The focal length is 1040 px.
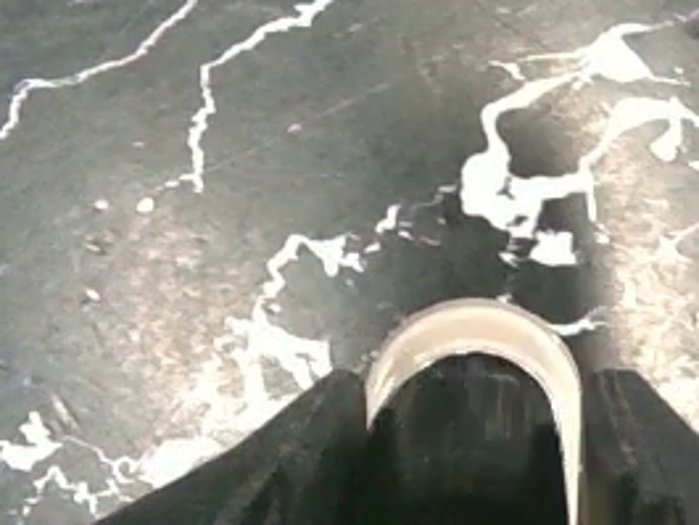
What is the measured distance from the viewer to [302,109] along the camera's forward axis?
0.590ft

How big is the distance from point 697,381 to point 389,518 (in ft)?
0.24

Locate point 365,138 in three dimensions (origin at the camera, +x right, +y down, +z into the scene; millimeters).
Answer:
(3, -21, 179)

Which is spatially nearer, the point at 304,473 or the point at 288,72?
the point at 304,473

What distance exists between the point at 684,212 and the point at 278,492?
0.10 metres

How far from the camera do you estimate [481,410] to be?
0.432ft

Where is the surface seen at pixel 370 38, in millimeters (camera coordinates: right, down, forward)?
(4, -38, 177)

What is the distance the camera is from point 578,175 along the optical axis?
175mm

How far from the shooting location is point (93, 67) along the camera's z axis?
184mm

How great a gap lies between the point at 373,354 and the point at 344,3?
2.35 inches

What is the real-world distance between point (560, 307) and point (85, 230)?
0.08 m

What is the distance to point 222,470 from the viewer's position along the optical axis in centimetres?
10.4

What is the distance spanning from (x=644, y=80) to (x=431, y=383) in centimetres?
7.1

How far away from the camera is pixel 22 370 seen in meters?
0.19

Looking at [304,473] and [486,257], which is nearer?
[304,473]

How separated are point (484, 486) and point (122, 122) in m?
0.09

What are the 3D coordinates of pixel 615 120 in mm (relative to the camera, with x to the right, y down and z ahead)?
(45, -24, 173)

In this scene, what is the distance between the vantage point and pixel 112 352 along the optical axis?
18.8cm

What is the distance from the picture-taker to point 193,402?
0.19 meters

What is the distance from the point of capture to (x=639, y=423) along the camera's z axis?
0.11m
